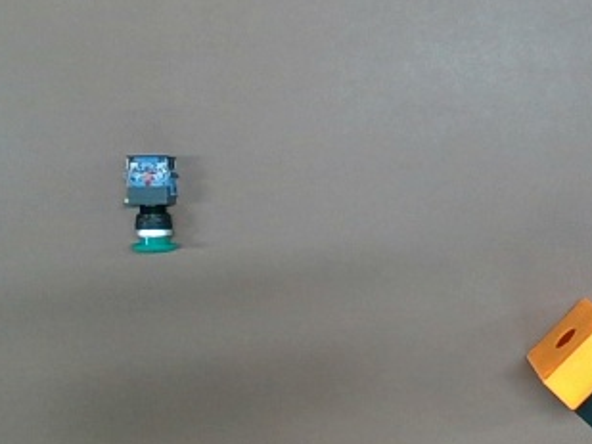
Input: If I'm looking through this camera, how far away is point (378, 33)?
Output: about 60.1 centimeters
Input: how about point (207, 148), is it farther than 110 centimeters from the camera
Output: no
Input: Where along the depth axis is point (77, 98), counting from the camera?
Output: about 63.8 centimeters
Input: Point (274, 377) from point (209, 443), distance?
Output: about 8.4 centimeters
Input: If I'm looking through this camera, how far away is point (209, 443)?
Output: about 65.7 centimeters
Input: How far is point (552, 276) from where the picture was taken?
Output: about 60.3 centimeters
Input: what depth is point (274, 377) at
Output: about 64.3 centimeters
